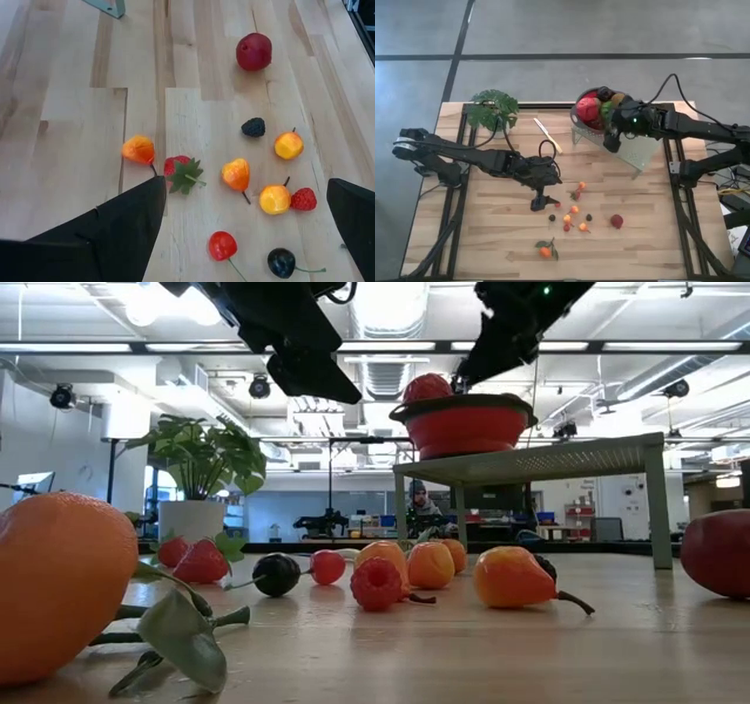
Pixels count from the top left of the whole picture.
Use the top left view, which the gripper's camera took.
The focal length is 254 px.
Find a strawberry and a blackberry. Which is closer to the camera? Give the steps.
Strawberry: pixel (180, 169), depth ≈ 23.6 cm
Blackberry: pixel (253, 128), depth ≈ 28.5 cm
Comparison: 23.6 < 28.5
Closer: strawberry
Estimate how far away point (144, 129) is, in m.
0.28
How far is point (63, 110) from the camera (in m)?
0.28
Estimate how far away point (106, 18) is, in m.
0.34
